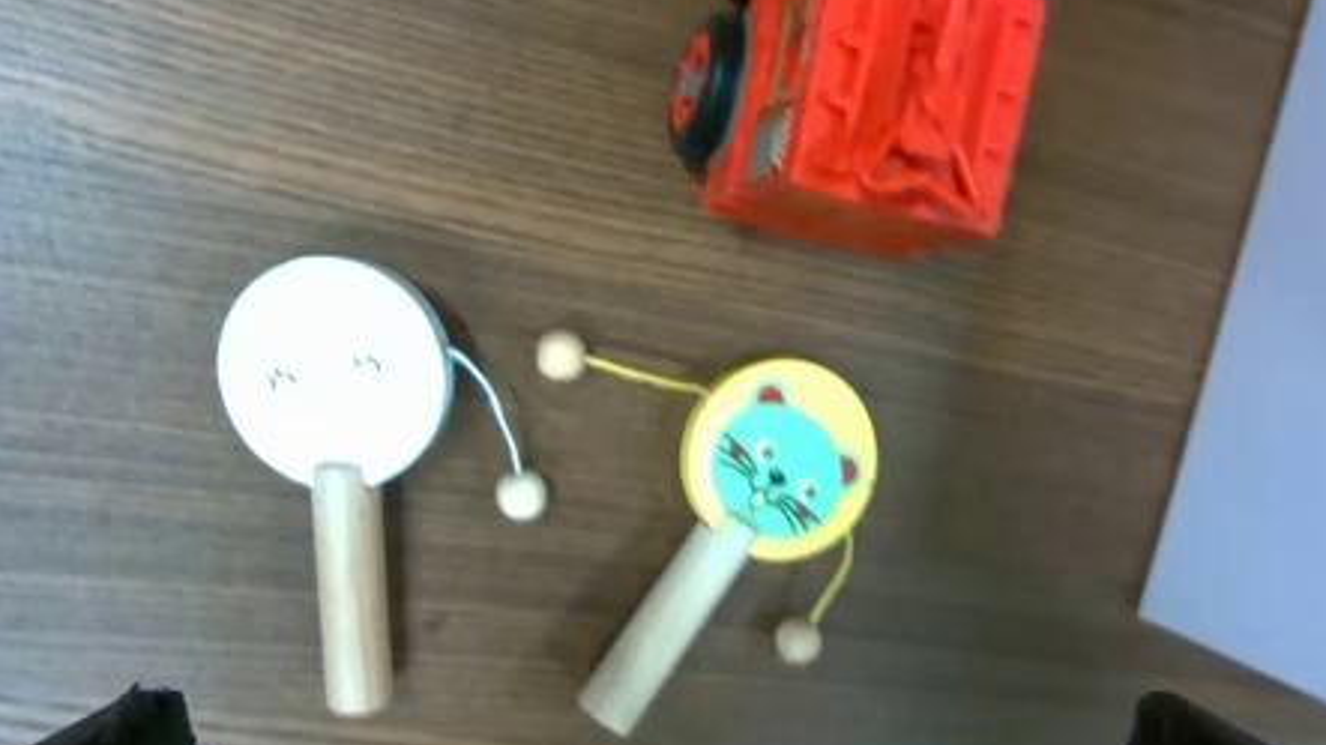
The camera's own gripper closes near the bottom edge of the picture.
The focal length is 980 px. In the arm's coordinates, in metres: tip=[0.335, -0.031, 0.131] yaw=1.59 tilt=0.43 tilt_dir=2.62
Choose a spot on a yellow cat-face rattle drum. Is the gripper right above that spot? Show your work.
Yellow cat-face rattle drum: pixel (776, 441)
Spot straight below the gripper: (528, 490)
Gap right in the image ~ 0.060 m
Gap up in the image ~ 0.010 m
Image right, in the arm's axes = (cos(yaw), sin(yaw)) = (cos(1.59), sin(1.59)) = (-0.019, 1.000)
Image up, in the arm's axes = (-sin(yaw), cos(yaw)) = (-1.000, -0.019)
Move = gap right * image right + gap up * image up = 0.060 * (-0.019, 1.000) + 0.010 * (-1.000, -0.019) = (-0.011, 0.060) m
Target = tip + move = (0.335, -0.031) + (-0.011, 0.060) = (0.324, 0.029) m
Distance to move = sqrt((-0.011)**2 + 0.060**2) = 0.061 m
Lined up (within 0.02 m)? 0.061 >= 0.02, so no
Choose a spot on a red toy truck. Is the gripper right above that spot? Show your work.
Red toy truck: pixel (857, 79)
Spot straight below the gripper: (528, 490)
Gap right in the image ~ 0.053 m
Gap up in the image ~ 0.083 m
Image right, in the arm's axes = (cos(yaw), sin(yaw)) = (cos(1.59), sin(1.59)) = (-0.019, 1.000)
Image up, in the arm's axes = (-sin(yaw), cos(yaw)) = (-1.000, -0.019)
Move = gap right * image right + gap up * image up = 0.053 * (-0.019, 1.000) + 0.083 * (-1.000, -0.019) = (-0.084, 0.051) m
Target = tip + move = (0.335, -0.031) + (-0.084, 0.051) = (0.251, 0.020) m
Distance to move = sqrt((-0.084)**2 + 0.051**2) = 0.098 m
Lined up (within 0.02 m)? 0.098 >= 0.02, so no
